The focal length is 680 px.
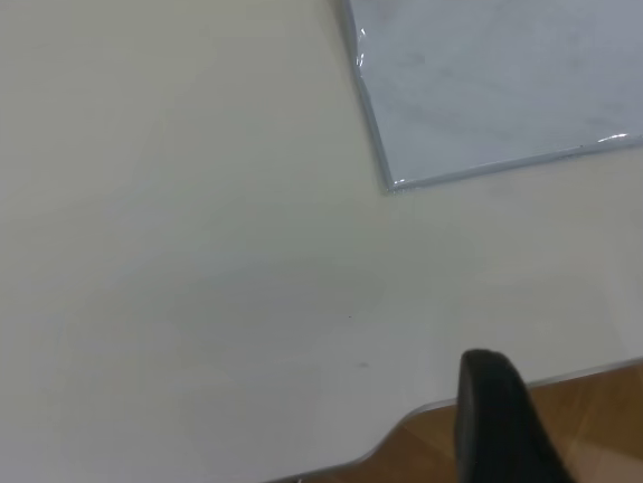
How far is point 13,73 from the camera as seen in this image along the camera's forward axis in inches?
23.10

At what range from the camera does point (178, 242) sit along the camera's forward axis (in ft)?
1.712

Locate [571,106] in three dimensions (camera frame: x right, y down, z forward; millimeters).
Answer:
(209, -113, 576)

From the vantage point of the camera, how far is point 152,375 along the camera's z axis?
0.478 meters

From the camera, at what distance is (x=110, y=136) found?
0.561 m

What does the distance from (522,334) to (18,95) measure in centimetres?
44.7

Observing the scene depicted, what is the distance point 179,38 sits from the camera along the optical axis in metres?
0.606

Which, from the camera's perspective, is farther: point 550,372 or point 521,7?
point 521,7

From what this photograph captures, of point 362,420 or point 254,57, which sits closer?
point 362,420

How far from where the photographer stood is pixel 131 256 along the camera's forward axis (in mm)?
516

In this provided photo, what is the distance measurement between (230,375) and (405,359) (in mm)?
123

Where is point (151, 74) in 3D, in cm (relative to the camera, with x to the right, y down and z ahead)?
(-14.5, -14.3, 58.9)

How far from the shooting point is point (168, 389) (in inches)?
18.65

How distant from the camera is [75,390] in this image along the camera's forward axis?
47.3 centimetres

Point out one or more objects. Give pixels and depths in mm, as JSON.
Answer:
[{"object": "bag", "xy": [495, 66], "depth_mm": 591}]

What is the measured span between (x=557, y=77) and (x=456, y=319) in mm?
239
